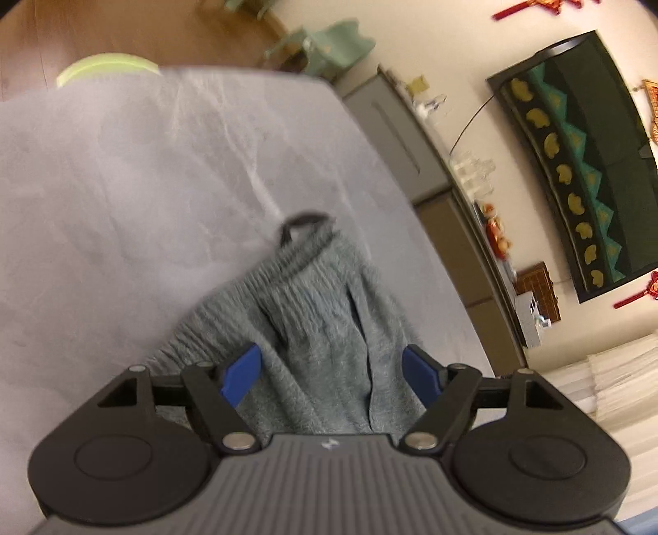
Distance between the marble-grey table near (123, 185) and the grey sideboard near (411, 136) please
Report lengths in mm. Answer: That's roughly 1456 millimeters.
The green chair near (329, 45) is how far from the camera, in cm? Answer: About 143.9 centimeters.
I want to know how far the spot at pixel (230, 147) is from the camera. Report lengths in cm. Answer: It's 27.9 centimeters away.
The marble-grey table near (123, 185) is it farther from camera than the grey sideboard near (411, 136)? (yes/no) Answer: no
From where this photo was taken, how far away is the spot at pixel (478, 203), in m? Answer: About 1.617 meters.
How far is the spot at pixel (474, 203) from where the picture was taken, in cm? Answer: Around 146.8 centimeters.
